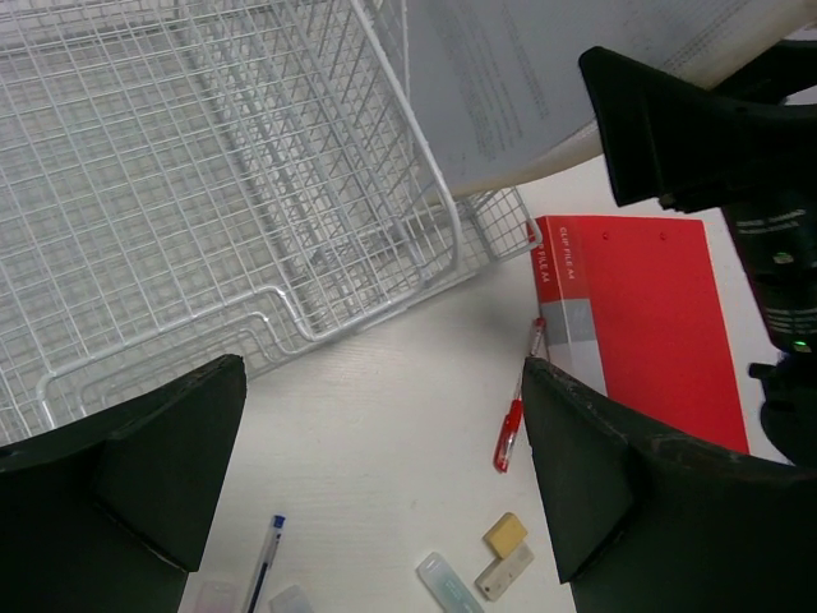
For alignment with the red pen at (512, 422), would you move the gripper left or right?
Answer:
Right!
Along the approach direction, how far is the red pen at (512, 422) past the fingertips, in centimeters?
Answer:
Still 13.0 centimeters.
